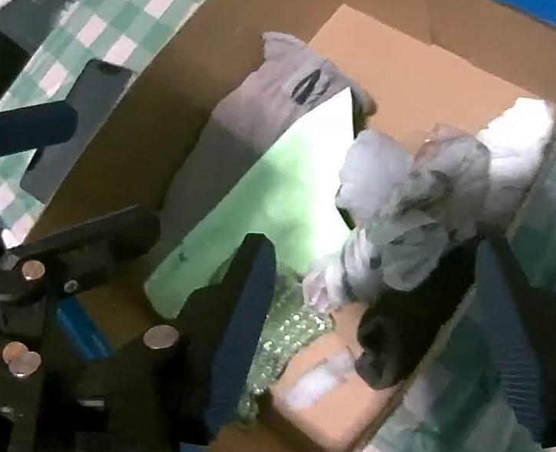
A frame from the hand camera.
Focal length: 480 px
Depth to pixel (357, 252), please. Answer in millimetres.
About 257 millimeters
Let me know the depth of pixel (227, 241). Answer in millimetres.
About 314 millimeters
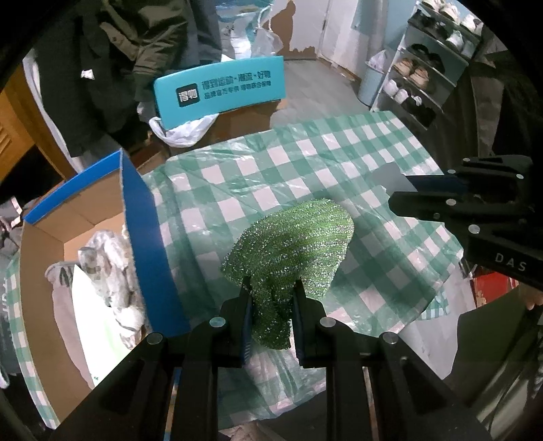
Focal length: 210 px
Depth to pixel (294, 144), please. Answer in millimetres.
About 355 millimeters
Let me know the depth of pixel (149, 79). Answer in millimetres.
About 307 millimeters
